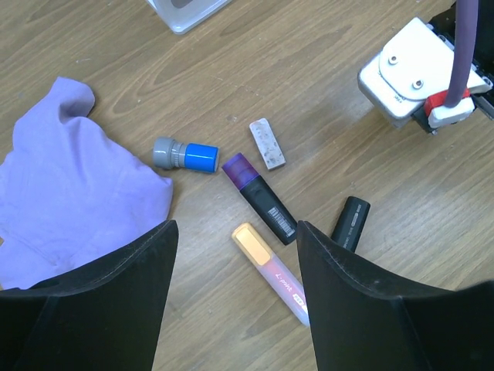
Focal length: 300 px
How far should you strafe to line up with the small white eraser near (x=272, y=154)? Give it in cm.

3.1 to the right

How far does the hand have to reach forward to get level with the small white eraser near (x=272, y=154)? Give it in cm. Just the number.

15.0

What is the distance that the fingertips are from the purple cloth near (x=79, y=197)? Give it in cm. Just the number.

21.6

